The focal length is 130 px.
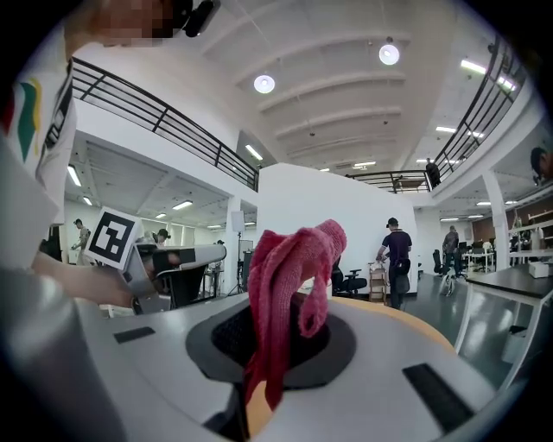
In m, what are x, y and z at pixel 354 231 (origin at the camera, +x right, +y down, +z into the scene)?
(1.766, 0.099, 2.591)

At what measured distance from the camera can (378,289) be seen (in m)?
2.115

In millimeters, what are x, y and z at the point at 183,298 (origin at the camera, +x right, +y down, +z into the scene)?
(-146, 115, 171)

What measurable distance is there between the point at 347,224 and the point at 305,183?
147.7 cm

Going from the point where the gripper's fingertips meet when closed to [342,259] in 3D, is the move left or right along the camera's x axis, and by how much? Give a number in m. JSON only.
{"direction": "right", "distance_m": 1.489}

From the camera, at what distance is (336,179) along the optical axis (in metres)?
2.936

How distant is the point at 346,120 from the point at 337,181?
11.650 feet

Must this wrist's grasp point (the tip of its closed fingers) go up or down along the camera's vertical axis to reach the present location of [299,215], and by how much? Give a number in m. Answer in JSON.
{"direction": "up", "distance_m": 0.345}

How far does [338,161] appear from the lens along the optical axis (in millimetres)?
6227

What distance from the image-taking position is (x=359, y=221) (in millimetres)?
2584

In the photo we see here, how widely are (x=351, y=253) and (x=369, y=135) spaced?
18.146ft

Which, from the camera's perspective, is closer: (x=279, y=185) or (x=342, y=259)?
(x=342, y=259)

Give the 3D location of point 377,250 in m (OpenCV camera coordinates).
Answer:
(2.197, 0.500, 2.339)

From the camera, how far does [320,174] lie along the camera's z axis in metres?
3.125

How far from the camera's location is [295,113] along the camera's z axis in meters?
4.092

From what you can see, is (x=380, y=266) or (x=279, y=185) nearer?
(x=380, y=266)

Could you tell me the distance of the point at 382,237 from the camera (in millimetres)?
2340

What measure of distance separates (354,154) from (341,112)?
2565 mm

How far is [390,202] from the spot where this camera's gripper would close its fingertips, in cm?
354.1

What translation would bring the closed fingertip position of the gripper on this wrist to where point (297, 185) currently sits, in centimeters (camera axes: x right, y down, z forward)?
(63.7, -116.7, 322.5)

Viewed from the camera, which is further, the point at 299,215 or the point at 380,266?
the point at 299,215

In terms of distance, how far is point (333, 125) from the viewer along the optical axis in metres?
4.310

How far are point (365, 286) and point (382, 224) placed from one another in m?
1.379

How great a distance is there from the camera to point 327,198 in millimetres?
2958

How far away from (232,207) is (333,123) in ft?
16.998
